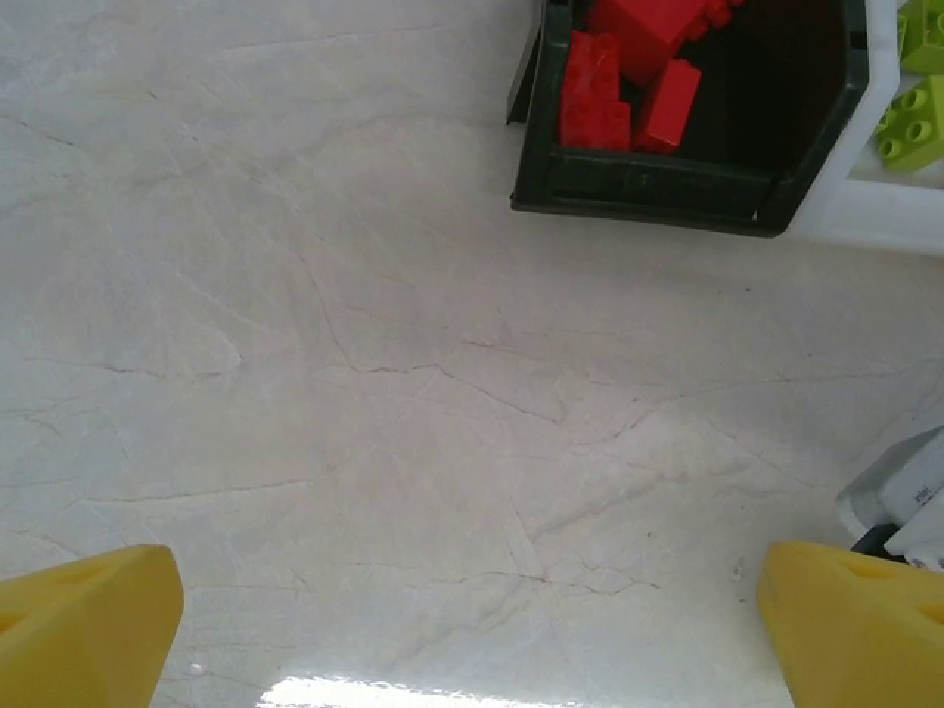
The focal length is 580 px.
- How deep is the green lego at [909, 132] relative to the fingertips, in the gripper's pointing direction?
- Something like 22.5 cm.
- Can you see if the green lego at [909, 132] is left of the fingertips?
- no
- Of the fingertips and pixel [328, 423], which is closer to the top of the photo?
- Pixel [328, 423] is closer to the top edge than the fingertips.
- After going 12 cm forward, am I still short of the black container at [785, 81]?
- yes
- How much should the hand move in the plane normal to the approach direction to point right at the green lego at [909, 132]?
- You'd move 21.3 cm to the right and 4.8 cm up.
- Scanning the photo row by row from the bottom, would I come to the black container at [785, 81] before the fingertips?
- No.
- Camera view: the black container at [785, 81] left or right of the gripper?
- It's right for the black container at [785, 81].
